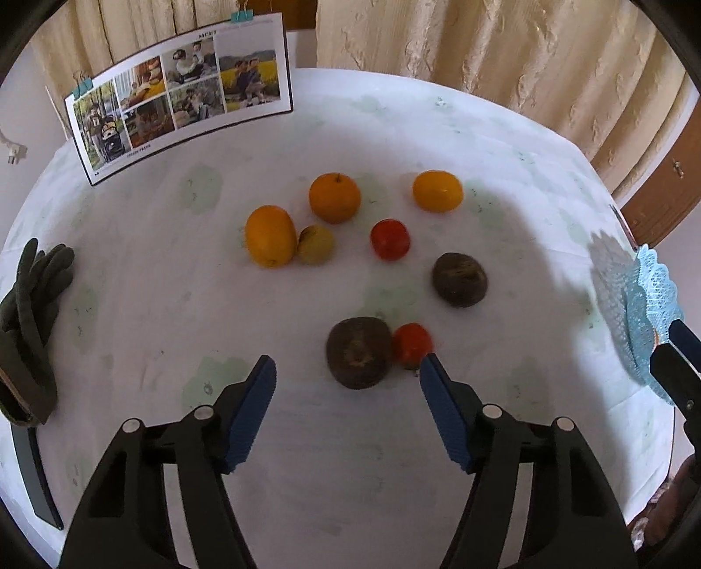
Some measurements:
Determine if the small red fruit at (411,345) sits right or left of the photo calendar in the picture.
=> right
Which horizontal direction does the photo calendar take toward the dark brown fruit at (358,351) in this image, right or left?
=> right
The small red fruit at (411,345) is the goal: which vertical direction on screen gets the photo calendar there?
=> down
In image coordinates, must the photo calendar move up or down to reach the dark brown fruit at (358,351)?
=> down
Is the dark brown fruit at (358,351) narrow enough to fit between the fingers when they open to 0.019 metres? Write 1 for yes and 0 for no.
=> 0
